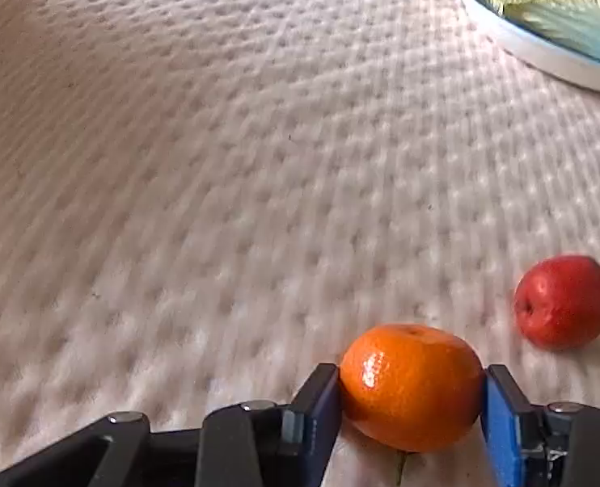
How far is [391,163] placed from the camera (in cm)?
27.4

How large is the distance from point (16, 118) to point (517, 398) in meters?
0.26

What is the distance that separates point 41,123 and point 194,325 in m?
0.14

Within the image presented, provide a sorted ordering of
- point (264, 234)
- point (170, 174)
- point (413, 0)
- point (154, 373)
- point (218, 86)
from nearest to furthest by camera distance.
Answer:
point (154, 373), point (264, 234), point (170, 174), point (218, 86), point (413, 0)

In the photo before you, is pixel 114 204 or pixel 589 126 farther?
pixel 589 126

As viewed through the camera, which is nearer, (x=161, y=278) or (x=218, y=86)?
(x=161, y=278)

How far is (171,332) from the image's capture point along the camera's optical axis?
19.1 centimetres

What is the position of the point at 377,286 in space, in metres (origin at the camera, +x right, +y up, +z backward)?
(0.027, -0.015, -0.215)

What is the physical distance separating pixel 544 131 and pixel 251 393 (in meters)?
0.23

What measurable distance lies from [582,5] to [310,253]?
0.29 meters

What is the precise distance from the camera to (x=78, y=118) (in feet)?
0.90

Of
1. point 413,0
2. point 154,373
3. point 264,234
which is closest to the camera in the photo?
point 154,373

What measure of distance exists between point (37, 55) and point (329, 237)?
217 mm

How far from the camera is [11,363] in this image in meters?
0.17

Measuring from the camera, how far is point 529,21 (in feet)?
1.31

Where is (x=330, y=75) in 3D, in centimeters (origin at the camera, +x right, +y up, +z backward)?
(1.5, 9.5, -33.2)

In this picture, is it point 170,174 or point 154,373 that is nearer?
point 154,373

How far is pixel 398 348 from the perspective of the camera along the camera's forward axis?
0.14 meters

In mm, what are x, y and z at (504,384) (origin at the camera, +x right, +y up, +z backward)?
(45, -32, -127)

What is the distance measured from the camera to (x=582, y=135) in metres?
0.32

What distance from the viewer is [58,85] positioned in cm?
29.4

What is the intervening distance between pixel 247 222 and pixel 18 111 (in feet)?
0.46

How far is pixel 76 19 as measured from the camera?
35.9 cm
